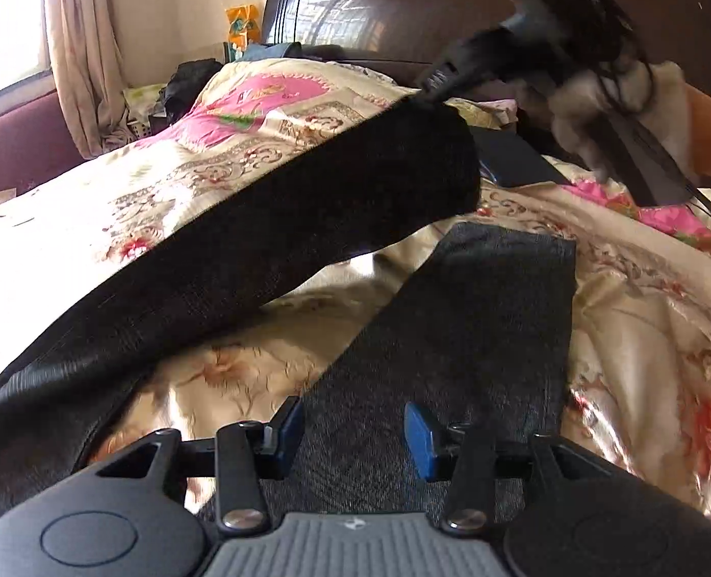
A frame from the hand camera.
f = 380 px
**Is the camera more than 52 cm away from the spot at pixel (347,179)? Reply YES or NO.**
NO

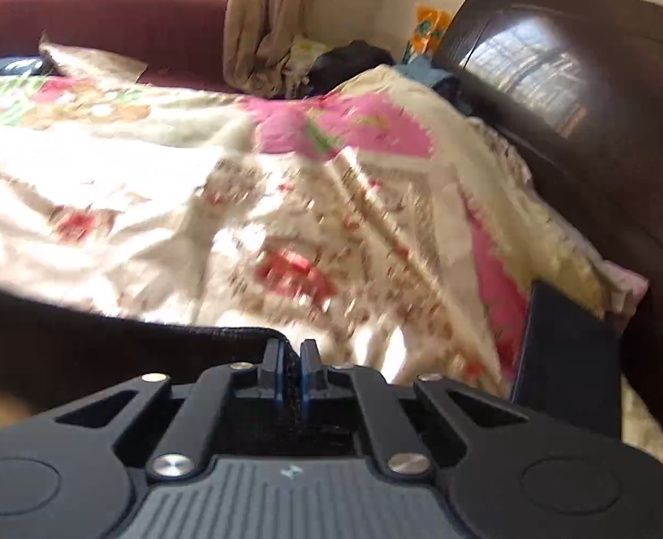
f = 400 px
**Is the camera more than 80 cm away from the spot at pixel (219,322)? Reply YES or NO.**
NO

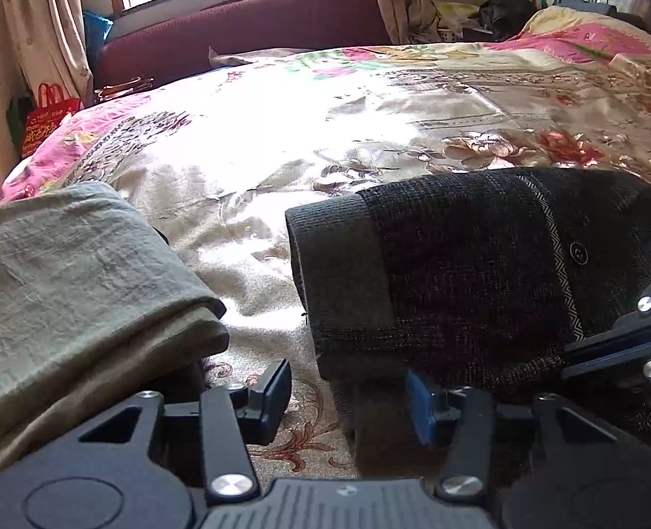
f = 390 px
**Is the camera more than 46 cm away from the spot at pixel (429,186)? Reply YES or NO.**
NO

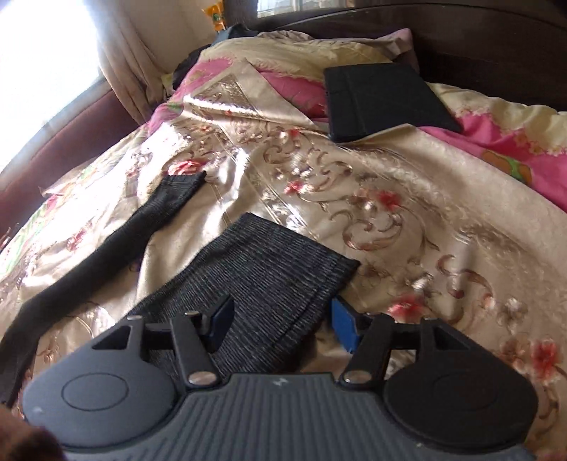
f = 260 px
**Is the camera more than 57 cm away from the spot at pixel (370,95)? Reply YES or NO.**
NO

